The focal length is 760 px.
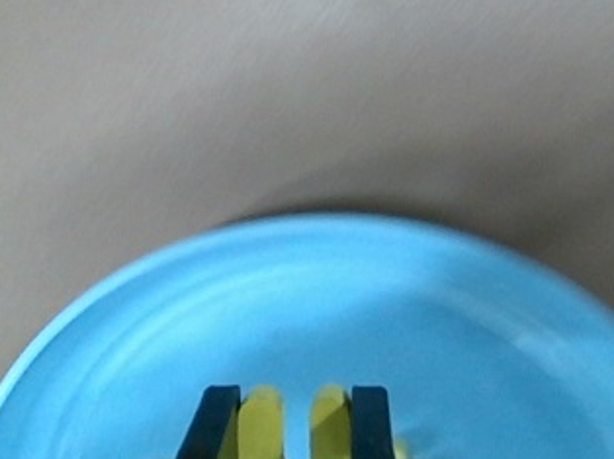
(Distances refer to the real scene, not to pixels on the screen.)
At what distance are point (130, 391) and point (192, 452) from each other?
0.073m

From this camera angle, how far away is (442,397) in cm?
20.0

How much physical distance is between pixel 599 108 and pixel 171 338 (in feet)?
0.405

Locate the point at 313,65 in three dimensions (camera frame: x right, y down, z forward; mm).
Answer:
(2, -42, 191)

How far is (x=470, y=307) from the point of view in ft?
0.621

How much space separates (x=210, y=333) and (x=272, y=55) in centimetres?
7.3

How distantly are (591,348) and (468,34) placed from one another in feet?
0.268

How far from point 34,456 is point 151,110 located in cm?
9.7

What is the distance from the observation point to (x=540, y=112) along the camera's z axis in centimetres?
18.6

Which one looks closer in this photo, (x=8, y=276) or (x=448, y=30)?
(x=448, y=30)

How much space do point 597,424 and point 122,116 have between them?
14.5 centimetres

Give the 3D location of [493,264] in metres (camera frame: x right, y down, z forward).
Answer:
(0.043, 0.008, 0.177)

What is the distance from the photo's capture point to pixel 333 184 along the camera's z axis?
0.197 meters

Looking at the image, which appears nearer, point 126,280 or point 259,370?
point 126,280

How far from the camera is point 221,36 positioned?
7.57 inches

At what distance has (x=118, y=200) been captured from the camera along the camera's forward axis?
206 millimetres

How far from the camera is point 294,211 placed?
0.201 metres

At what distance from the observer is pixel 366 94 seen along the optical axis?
0.191m

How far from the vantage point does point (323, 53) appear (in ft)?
0.623

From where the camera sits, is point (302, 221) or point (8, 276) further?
point (8, 276)

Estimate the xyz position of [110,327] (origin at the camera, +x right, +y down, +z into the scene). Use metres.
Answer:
(-0.049, 0.024, 0.197)
